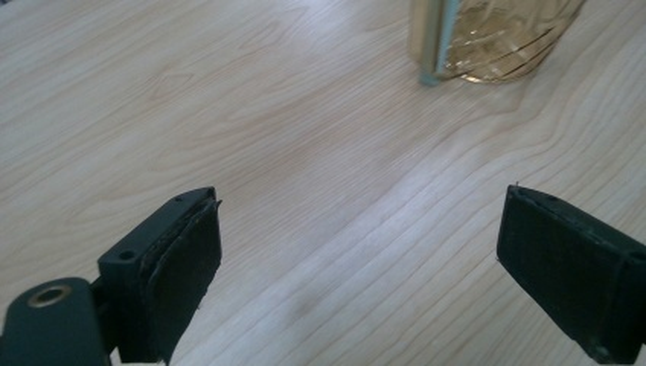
**Question:** Can you estimate how far pixel (633, 174) is from the brush handle near (433, 46)? Answer in inches.
**Answer:** 4.9 in

**Question:** I'd like to know the distance between pixel (99, 189) and pixel (398, 208). Answer in inches.
**Answer:** 6.9 in

**Question:** Is pixel (46, 195) more remote from the camera than the brush handle near (433, 46)? Answer yes or no.
**Answer:** yes

